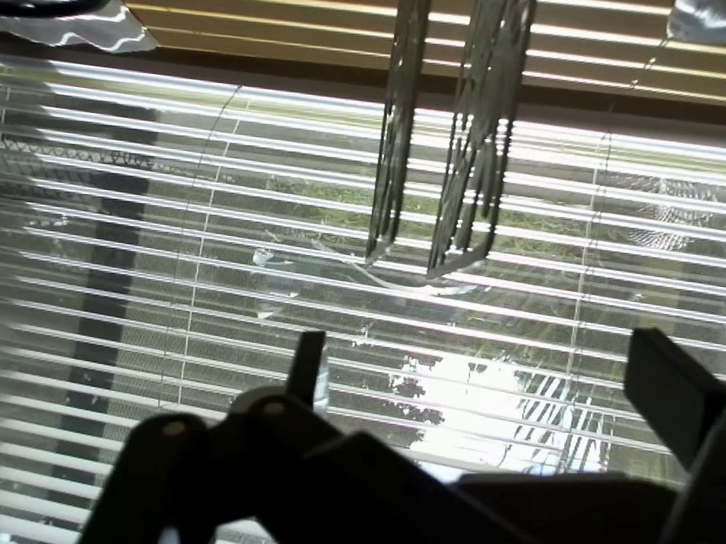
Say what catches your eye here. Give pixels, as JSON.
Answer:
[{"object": "ornate openwork metal holder", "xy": [475, 149]}]

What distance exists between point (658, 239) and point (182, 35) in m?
0.404

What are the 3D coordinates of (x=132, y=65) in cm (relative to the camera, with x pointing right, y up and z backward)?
(-19.6, 17.6, -48.3)

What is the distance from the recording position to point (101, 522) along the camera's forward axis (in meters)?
0.084

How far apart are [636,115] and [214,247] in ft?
1.171

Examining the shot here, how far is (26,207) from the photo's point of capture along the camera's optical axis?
1.673ft

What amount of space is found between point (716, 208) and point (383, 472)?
449 mm

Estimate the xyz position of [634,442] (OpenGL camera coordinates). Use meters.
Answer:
(0.215, -0.135, -0.437)

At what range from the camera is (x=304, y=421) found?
109 mm

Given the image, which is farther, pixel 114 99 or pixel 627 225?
pixel 114 99

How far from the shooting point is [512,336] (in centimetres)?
45.5

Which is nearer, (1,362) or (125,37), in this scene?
(125,37)

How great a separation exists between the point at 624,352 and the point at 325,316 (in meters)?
0.245

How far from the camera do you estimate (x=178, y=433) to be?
104mm

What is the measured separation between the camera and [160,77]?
48.2 centimetres

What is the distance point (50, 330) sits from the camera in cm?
50.8

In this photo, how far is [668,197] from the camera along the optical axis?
0.438 m

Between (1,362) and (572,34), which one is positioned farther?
(1,362)
